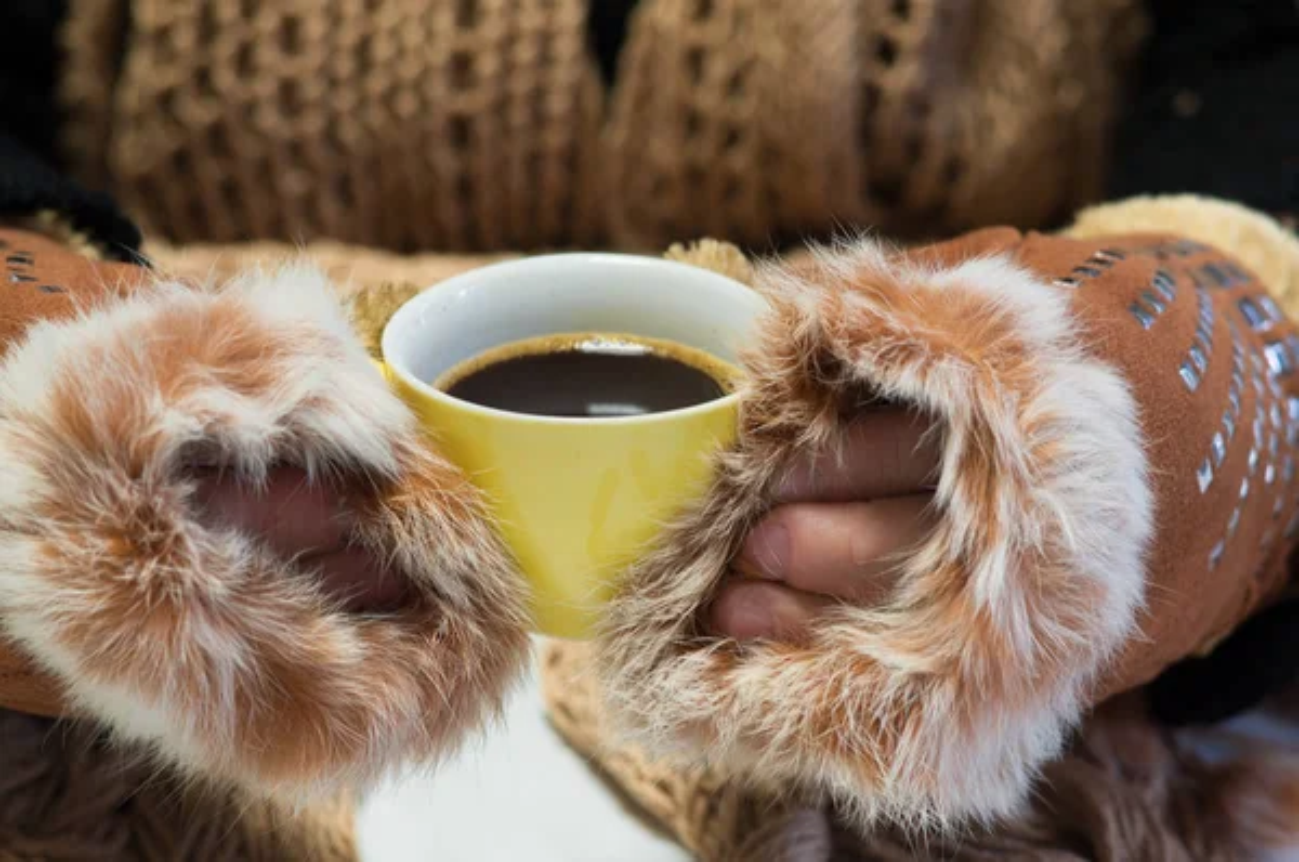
Longest side of the white cup rim — how long?
8.8 centimeters
What is the true length of the black coffee, not its size in pixels?
7.0 centimeters
How wide is the fur garment at pixel (958, 592), for grasping purposes?
11.3 centimeters
What would you say the width of the yellow ceramic cup is?
8.0 centimeters
What's farther from the viewpoint: the black coffee or the yellow ceramic cup?
the black coffee
